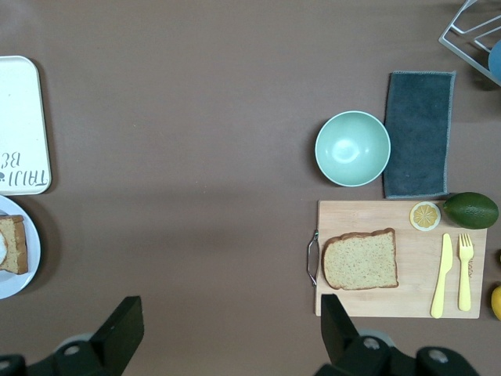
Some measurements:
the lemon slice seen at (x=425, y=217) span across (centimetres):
5.9
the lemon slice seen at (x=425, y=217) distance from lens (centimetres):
58.4
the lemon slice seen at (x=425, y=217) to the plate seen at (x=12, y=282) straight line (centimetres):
82.3
